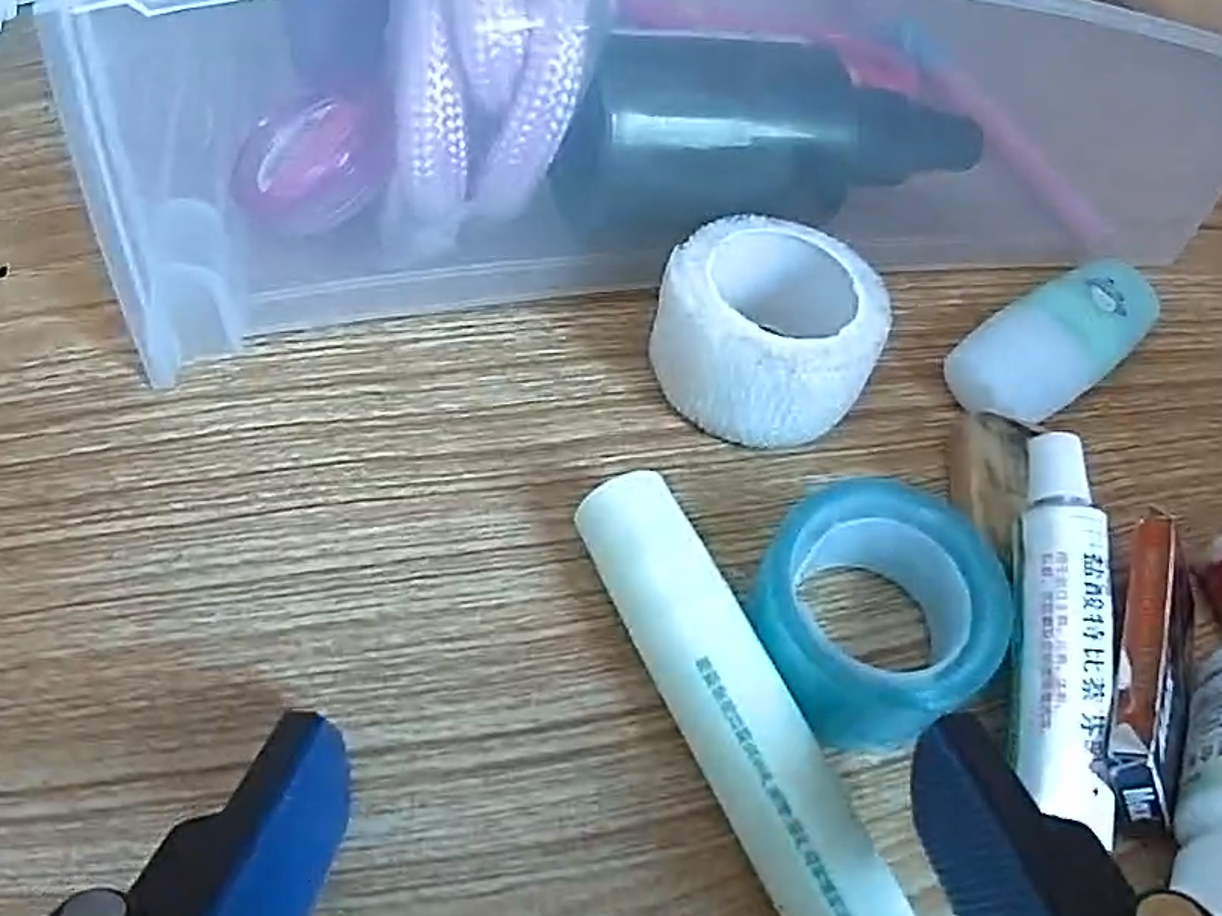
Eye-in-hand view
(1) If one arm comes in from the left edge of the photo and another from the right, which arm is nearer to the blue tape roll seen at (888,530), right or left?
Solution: Right.
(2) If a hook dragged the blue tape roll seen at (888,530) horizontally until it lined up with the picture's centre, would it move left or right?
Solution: Left.
